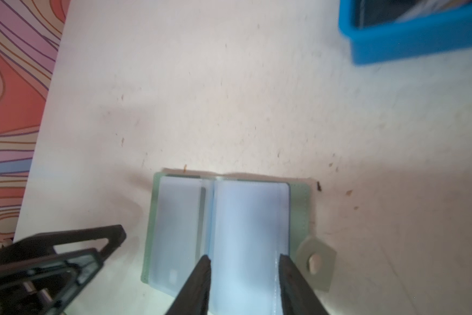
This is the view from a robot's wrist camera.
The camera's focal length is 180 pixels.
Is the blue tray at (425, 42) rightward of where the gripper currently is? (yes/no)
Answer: Yes.
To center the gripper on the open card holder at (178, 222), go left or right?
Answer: left
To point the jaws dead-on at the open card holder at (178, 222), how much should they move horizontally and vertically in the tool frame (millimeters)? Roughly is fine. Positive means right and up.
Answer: -57, -35
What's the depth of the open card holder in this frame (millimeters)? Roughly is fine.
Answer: 169
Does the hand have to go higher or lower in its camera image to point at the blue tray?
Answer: up
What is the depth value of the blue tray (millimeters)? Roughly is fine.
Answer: 96
